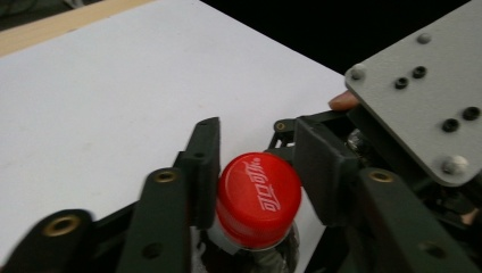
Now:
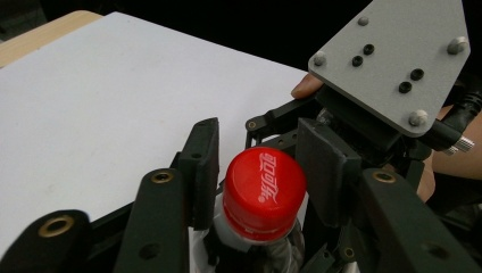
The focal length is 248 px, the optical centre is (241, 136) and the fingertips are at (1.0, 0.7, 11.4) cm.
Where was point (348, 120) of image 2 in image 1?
[378, 147]
